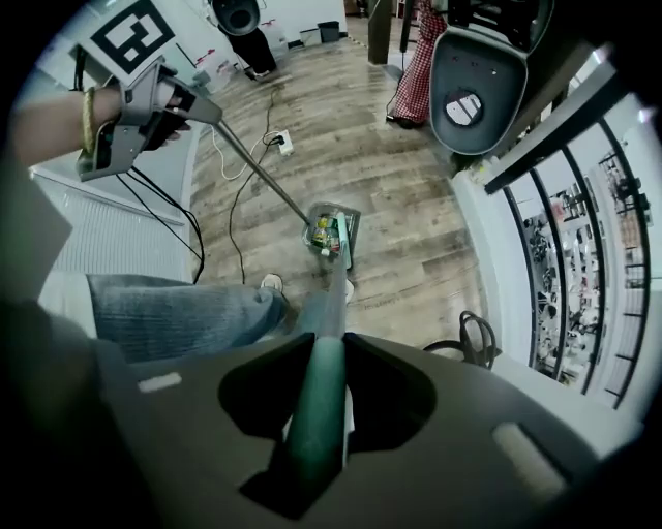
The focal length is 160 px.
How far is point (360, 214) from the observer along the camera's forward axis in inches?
29.39

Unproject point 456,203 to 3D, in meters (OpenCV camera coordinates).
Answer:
(0.674, -0.308, 0.685)

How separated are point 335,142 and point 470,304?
117.0 centimetres

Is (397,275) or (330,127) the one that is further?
(330,127)

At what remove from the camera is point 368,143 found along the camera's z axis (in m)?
0.770

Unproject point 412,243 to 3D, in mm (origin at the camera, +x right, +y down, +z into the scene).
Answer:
(388, -81, 704)

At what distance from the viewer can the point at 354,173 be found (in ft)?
2.516

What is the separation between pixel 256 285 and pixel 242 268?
133 millimetres

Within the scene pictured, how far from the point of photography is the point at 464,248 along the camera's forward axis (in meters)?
0.665

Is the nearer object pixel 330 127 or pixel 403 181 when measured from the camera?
pixel 403 181

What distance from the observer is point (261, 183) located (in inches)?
32.87

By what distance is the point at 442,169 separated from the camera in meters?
0.706

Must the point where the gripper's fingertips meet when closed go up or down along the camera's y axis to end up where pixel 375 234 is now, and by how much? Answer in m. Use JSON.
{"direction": "up", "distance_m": 0.178}

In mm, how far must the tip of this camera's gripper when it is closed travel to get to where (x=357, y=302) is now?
640

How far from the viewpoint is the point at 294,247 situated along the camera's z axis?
0.775m

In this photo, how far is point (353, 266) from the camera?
732 mm

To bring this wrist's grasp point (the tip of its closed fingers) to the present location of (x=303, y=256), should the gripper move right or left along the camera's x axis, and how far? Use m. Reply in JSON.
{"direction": "left", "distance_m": 0.132}

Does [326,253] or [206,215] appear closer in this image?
[326,253]

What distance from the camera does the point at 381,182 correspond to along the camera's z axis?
0.745 metres

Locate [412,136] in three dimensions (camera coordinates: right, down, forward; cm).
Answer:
(48.7, -74.8, 74.0)

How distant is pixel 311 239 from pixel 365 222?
0.894 ft

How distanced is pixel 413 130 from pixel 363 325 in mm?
1176

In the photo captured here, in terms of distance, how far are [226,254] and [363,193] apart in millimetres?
852

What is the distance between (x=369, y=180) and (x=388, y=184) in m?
0.099

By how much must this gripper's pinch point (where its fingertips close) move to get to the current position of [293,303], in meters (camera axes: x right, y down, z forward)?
(-0.185, 0.163, 0.647)
